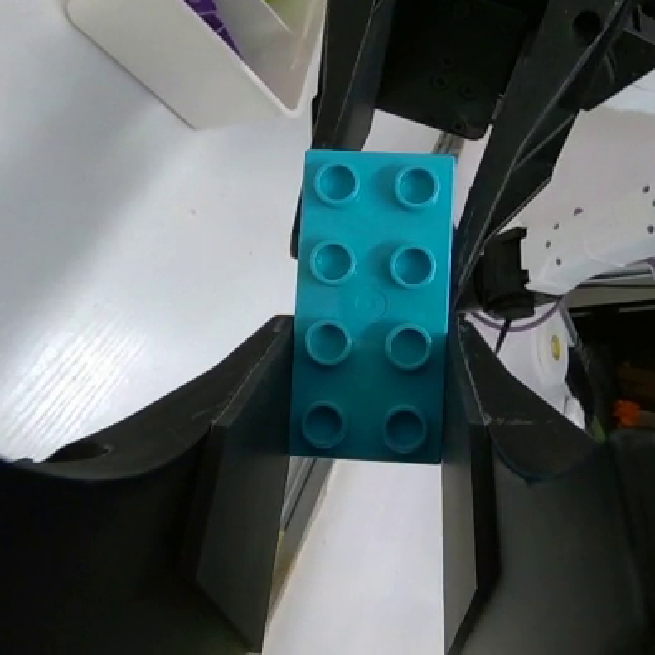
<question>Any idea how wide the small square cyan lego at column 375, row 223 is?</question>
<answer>About 30 mm.</answer>
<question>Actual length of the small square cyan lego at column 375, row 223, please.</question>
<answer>About 61 mm.</answer>
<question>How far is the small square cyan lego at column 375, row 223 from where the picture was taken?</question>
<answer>About 131 mm.</answer>
